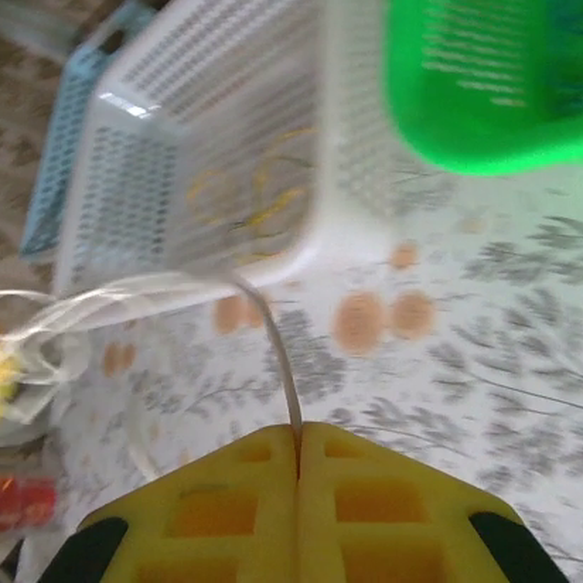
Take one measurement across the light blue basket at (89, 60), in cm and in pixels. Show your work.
Physical span ≈ 32.8 cm
Opposite edges: (20, 250), (126, 1)
Apparent span = √((126 - 20)² + (250 - 1)²) = 271 px
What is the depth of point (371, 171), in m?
0.317
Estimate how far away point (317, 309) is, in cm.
39.3
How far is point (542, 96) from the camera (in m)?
0.293
